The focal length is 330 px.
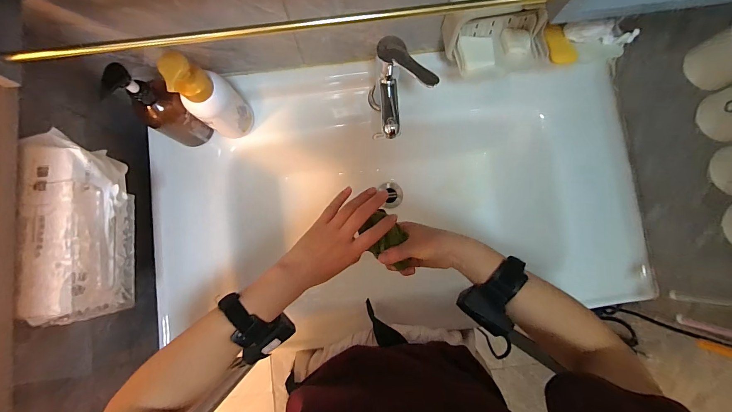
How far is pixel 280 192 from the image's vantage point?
72.1cm

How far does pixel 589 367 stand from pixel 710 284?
0.33 m

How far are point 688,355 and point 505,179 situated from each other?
0.42 metres

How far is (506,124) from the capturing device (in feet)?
2.23

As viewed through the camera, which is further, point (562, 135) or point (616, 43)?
point (562, 135)

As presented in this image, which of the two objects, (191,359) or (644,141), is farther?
(644,141)

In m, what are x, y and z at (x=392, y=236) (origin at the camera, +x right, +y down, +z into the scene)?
(0.037, 0.041, 0.448)

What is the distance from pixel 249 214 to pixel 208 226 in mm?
90

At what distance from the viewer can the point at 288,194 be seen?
0.73 meters

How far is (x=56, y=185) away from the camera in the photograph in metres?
0.40

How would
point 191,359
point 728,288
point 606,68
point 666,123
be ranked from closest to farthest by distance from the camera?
point 191,359 → point 728,288 → point 666,123 → point 606,68

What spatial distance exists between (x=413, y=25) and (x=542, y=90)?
27.8cm

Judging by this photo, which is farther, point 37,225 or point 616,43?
point 616,43

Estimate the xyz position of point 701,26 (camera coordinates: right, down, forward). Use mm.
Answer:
(488, -261, 475)

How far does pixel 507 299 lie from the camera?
16.72 inches

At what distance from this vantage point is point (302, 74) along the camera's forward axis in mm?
589

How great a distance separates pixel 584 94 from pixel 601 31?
0.554ft

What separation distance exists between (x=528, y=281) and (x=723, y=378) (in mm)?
388

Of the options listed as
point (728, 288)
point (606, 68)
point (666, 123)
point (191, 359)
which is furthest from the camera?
point (606, 68)

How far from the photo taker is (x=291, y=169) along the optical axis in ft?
2.32

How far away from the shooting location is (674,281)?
0.57 metres

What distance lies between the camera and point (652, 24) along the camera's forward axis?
545mm

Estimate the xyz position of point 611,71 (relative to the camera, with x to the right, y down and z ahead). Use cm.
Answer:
(47.2, -25.8, 62.5)
